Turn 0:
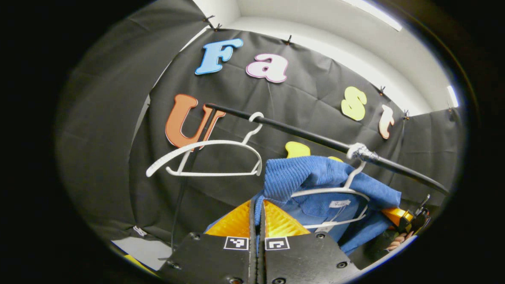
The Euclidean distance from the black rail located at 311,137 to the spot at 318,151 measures 40.2 centimeters.
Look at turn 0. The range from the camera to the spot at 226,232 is 7.7 centimeters.
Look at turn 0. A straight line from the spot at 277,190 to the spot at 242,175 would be 44.6 centimeters long.
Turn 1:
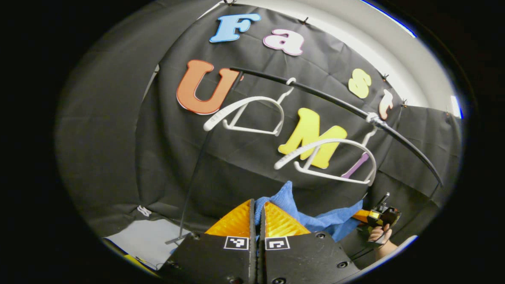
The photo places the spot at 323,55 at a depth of 51.3 centimeters.
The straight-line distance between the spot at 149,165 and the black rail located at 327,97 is 91.6 centimeters.
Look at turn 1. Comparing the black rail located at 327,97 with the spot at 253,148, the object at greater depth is the spot at 253,148.
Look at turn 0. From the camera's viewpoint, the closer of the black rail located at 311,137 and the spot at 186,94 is the black rail located at 311,137.
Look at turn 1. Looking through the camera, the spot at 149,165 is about 64.1 centimeters away.
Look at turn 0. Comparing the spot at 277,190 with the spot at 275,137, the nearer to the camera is the spot at 277,190.
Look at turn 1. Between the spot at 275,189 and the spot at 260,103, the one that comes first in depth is the spot at 260,103.
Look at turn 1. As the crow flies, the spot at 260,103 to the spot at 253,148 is 23.4 centimeters.
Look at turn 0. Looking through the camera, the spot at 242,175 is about 56.5 centimeters away.
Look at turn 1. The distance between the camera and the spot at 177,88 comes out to 51.3 centimeters.
